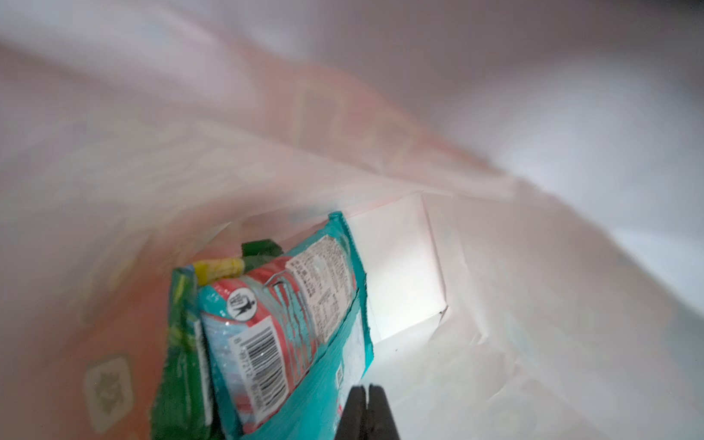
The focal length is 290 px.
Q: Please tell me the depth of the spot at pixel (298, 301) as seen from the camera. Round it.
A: From the viewpoint of this photo, the spot at pixel (298, 301) is 12 centimetres away.
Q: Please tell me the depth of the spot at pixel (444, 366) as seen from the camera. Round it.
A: From the viewpoint of this photo, the spot at pixel (444, 366) is 23 centimetres away.
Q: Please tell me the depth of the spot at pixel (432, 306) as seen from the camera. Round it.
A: From the viewpoint of this photo, the spot at pixel (432, 306) is 26 centimetres away.
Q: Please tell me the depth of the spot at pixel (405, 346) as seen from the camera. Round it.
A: From the viewpoint of this photo, the spot at pixel (405, 346) is 24 centimetres away.
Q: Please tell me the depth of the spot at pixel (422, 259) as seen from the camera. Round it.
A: From the viewpoint of this photo, the spot at pixel (422, 259) is 26 centimetres away.
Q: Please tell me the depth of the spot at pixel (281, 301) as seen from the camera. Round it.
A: From the viewpoint of this photo, the spot at pixel (281, 301) is 11 centimetres away.
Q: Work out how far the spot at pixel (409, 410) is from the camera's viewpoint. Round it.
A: The estimated depth of the spot at pixel (409, 410) from the camera is 21 centimetres.
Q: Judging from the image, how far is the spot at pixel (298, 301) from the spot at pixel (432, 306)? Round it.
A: The Euclidean distance from the spot at pixel (298, 301) to the spot at pixel (432, 306) measures 17 centimetres.
